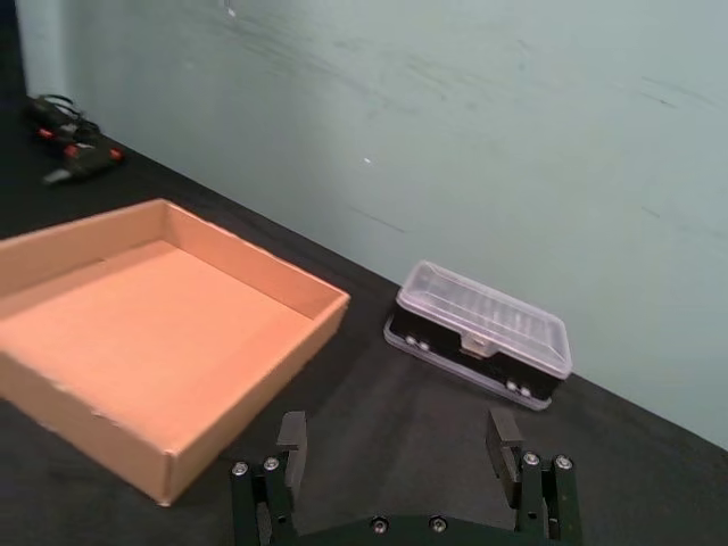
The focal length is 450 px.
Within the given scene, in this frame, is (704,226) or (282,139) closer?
(704,226)

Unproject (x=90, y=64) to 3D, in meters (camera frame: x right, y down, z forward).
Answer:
(-0.578, -0.445, 0.940)

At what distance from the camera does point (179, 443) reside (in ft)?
0.687

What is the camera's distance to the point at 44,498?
21.1 centimetres

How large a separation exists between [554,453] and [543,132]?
44.9 centimetres

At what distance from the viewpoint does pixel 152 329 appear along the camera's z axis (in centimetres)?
32.3

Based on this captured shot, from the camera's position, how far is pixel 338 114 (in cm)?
74.4

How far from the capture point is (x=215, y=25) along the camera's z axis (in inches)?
30.92

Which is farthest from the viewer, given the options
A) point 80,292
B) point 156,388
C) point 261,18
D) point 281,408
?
point 261,18

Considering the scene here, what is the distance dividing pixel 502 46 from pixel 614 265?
0.349 meters

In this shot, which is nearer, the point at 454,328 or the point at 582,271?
the point at 454,328

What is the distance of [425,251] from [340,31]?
377mm

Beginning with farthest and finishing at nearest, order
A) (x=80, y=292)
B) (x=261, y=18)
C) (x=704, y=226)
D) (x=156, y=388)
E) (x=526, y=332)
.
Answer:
1. (x=261, y=18)
2. (x=704, y=226)
3. (x=526, y=332)
4. (x=80, y=292)
5. (x=156, y=388)

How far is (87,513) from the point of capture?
0.692ft

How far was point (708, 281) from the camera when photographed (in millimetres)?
600

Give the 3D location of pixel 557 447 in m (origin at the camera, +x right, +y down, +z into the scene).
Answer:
(0.156, 0.139, 0.356)

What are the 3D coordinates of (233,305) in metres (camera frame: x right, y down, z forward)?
(-0.109, 0.026, 0.377)

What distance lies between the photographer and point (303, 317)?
39.2 cm

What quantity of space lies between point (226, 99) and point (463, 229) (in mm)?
495

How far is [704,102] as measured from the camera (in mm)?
540

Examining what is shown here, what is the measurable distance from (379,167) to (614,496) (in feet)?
1.844

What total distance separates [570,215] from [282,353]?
52.0 cm

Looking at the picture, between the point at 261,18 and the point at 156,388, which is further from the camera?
the point at 261,18
